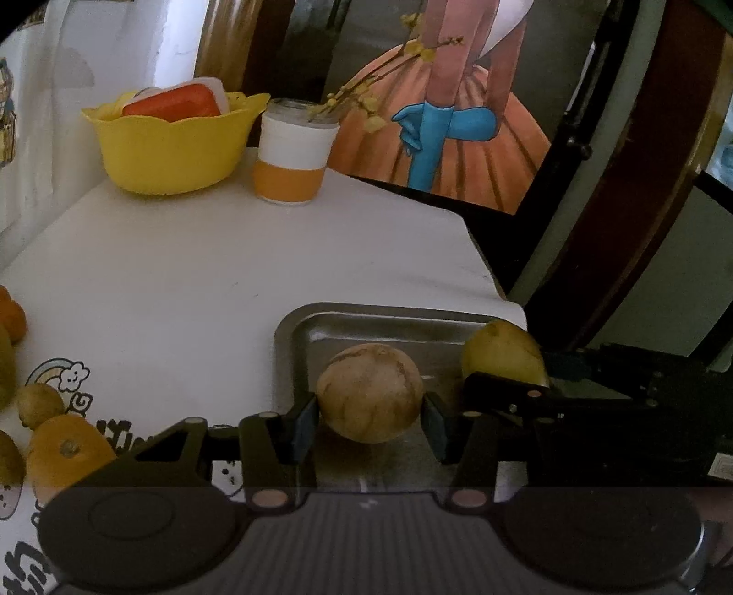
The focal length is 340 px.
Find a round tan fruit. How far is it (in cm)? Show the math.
Location: (370, 387)
Opposite edges: (319, 406), (421, 381)
Apparent span = sqrt((421 - 319)^2 + (406 - 381)^2) = 105 px
True span: about 4.7 cm
Distance from the camera = focal length * true span / apparent span = 340 * 4.7 / 105 = 15.2 cm
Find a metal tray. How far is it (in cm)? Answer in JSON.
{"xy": [316, 331], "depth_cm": 22.3}
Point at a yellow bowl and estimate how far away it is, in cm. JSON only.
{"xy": [151, 155], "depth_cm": 23.9}
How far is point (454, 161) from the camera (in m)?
0.74
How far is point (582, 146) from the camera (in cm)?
71.6
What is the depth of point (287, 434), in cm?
10.4
